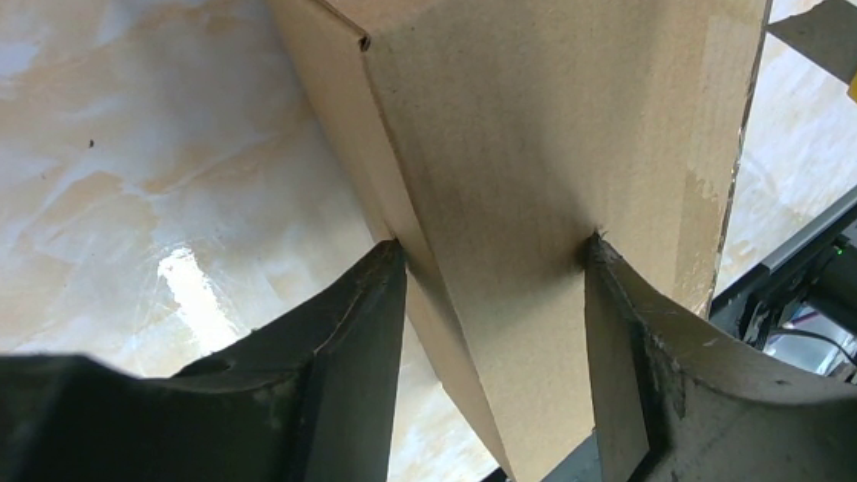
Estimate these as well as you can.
Which side of the fingers is the box @ (x=559, y=87) on, and how far over? No need to be exact. Spell it out. Right: one centimetre.
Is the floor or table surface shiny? Yes, it reflects light.
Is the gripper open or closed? Open, with its jaws apart.
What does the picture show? Two dark gripper jaws are at a brown cardboard box on a glossy, marble-patterned surface, with some dark equipment at the right edge.
